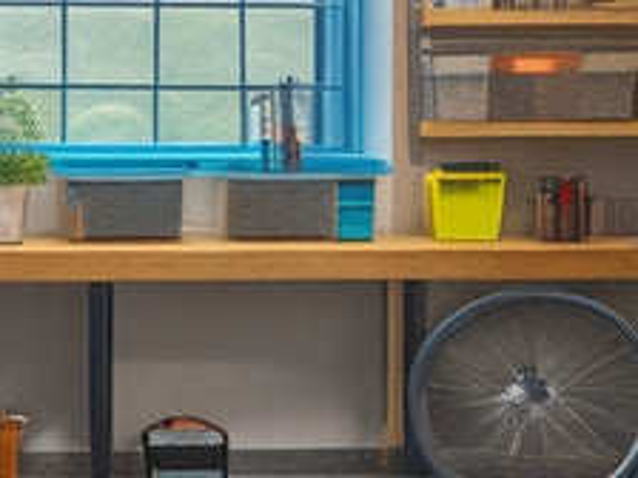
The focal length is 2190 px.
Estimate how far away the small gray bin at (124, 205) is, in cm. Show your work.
Edge pixels: (64, 209), (182, 209)
Actual size ~ 35.6 cm
Apparent size = 182 - 64 = 118 px
Depth = focal length * actual size / apparent size = 2190 * 35.6 / 118 = 660.7 cm
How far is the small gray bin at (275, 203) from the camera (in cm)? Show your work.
Edge pixels: (226, 207), (337, 207)
Actual size ~ 33.6 cm
Apparent size = 337 - 226 = 111 px
Depth = focal length * actual size / apparent size = 2190 * 33.6 / 111 = 662.9 cm
